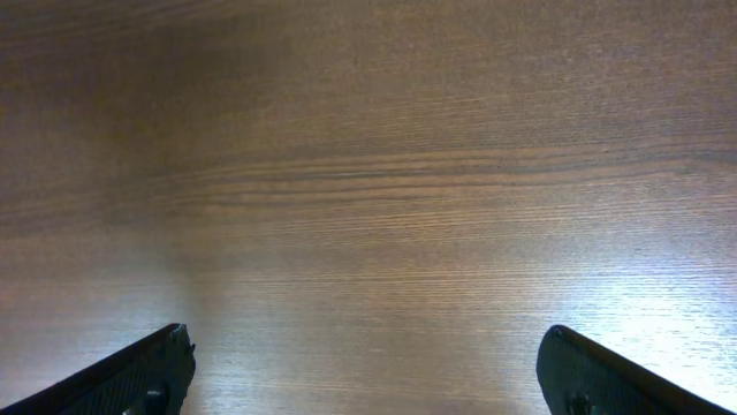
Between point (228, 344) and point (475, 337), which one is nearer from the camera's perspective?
point (475, 337)

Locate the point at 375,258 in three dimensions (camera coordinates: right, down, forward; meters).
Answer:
(0.009, 0.045, 0.319)

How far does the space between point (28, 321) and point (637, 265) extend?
1.952 feet

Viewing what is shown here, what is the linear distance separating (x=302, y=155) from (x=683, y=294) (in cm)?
31.4

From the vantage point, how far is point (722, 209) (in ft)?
0.864

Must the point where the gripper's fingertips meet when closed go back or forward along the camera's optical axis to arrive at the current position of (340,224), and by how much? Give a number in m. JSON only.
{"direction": "forward", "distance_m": 0.227}

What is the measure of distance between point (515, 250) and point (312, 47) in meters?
0.234

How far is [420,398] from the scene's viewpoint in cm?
32.6

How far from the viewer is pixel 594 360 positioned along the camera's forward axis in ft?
0.240

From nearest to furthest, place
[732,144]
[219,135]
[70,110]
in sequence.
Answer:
[732,144]
[219,135]
[70,110]

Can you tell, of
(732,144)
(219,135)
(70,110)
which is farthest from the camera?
(70,110)

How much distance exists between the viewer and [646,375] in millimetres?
66

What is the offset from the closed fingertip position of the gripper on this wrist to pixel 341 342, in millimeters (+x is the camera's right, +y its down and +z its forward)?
(-21, 88, 240)

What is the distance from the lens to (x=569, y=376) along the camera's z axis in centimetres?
8.1

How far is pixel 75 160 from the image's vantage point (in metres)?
0.371

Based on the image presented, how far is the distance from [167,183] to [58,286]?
180 millimetres

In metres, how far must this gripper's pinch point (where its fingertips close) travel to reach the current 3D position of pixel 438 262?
0.223

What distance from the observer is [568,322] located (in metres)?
0.293

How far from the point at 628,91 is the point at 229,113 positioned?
1.040 ft

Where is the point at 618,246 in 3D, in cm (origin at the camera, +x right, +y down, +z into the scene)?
(19.2, 3.0, 28.0)

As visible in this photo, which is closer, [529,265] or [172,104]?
[529,265]

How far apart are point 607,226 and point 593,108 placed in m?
0.088

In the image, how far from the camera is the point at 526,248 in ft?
0.962

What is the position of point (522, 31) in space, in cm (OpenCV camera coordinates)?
(11.7, -13.0, 27.7)

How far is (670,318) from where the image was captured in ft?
0.912

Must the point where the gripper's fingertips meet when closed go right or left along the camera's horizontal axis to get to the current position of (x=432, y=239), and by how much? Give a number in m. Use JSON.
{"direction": "right", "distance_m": 0.055}
